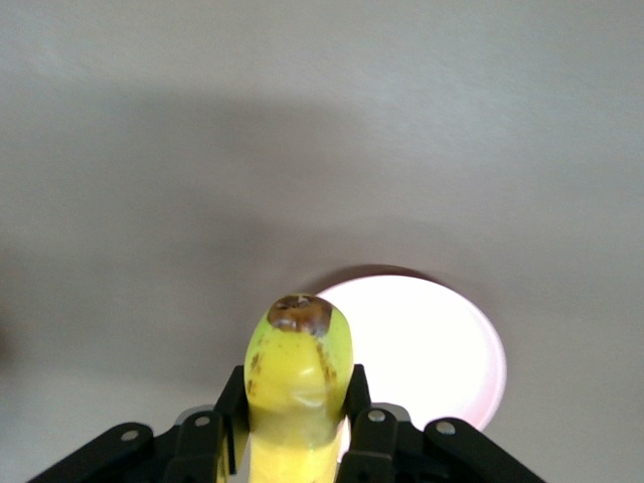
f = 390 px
What distance is the point at (221,266) from the camera at? A rough figure will do.
Answer:
328 millimeters from the camera.
From where this photo was taken, how far away is the pink plate? A rough figure will do.
Answer:
The camera is 336 millimeters from the pink plate.
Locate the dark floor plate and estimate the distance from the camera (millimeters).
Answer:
I can't find the dark floor plate in this picture.
